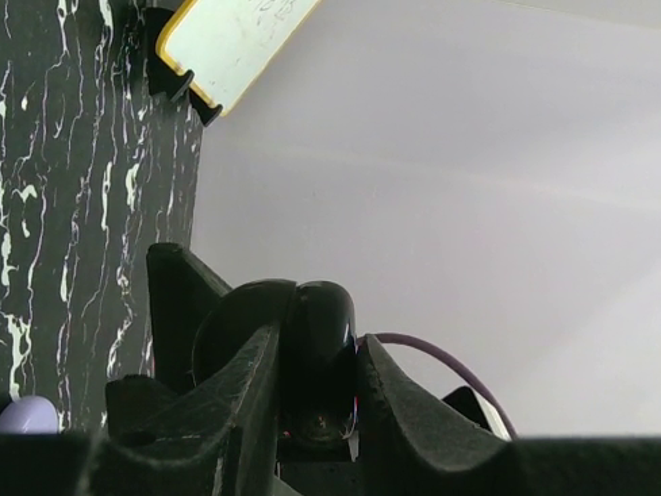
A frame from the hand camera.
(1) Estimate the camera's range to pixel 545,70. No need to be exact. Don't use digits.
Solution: Twenty-nine inches
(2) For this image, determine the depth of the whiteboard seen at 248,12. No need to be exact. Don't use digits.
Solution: Twenty inches
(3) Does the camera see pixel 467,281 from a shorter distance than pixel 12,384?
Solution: No
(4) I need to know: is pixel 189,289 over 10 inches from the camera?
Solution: No
